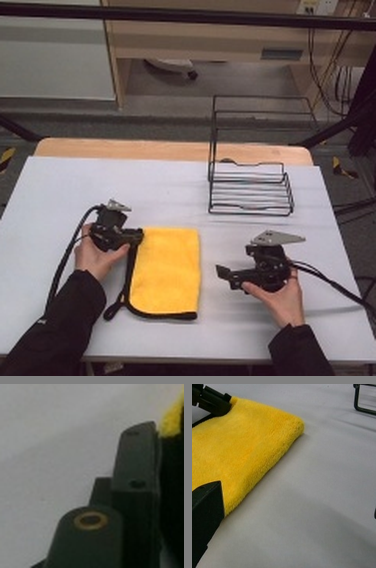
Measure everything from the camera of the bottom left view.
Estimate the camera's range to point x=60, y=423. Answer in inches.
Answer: 5 in
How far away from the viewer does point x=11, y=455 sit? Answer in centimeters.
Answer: 11 cm
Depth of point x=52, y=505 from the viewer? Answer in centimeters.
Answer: 11 cm
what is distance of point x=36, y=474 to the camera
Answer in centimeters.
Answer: 11 cm
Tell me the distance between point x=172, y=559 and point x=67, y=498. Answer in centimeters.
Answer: 3 cm
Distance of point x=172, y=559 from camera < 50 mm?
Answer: No
